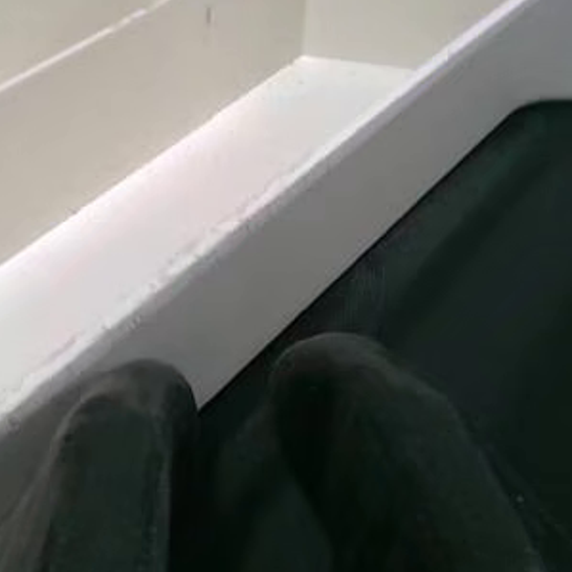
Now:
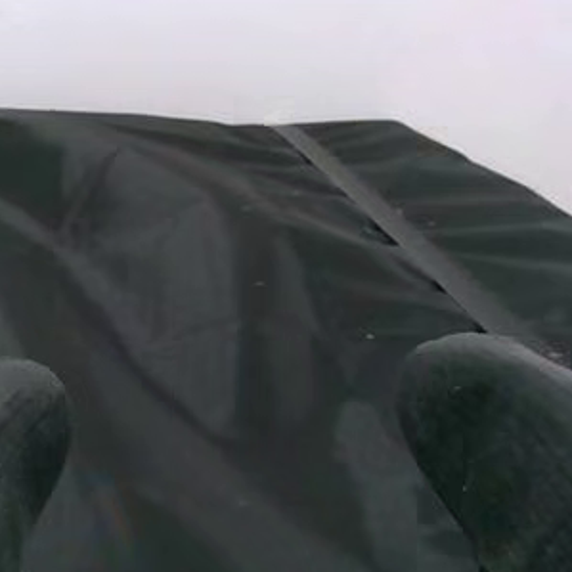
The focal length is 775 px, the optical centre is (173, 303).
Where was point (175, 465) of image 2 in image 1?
out of view
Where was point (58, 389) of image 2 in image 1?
on the gripper
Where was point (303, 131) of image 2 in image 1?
out of view
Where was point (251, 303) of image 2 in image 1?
out of view
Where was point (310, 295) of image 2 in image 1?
out of view
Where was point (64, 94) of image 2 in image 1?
out of view
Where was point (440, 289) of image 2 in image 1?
out of view
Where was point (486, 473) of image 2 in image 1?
on the gripper
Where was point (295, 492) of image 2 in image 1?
out of view
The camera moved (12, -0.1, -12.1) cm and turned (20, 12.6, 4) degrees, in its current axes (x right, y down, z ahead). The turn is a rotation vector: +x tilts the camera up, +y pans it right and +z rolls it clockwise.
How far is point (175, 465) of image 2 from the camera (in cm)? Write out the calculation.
In image 1: out of view, so can't triangulate
Depth by eye ≈ 24.8 cm
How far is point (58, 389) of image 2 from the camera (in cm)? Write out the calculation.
In image 1: it moves with the camera, so can't triangulate
Depth by eye ≈ 9.6 cm
